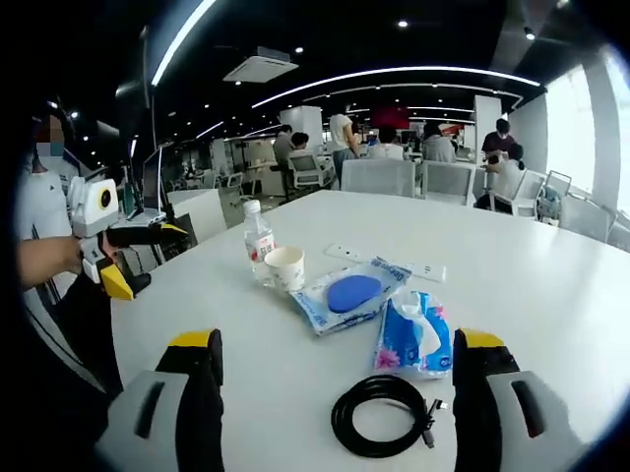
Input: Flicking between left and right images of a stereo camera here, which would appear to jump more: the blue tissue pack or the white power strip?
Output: The blue tissue pack
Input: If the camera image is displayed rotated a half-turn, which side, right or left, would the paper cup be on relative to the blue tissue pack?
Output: Right
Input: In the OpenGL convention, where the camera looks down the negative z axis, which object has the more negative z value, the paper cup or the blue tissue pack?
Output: The paper cup
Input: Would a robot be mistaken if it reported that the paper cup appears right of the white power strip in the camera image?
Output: Yes
